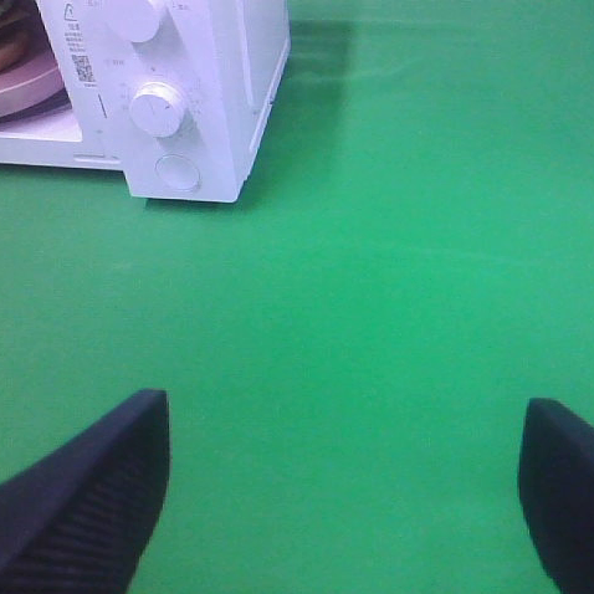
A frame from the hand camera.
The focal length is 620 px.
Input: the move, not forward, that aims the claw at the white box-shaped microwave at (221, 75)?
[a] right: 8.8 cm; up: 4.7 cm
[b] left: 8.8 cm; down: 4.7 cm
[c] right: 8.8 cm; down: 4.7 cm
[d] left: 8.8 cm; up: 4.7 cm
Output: [d] left: 8.8 cm; up: 4.7 cm
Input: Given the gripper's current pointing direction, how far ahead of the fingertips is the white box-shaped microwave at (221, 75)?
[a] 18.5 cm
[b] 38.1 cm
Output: [b] 38.1 cm
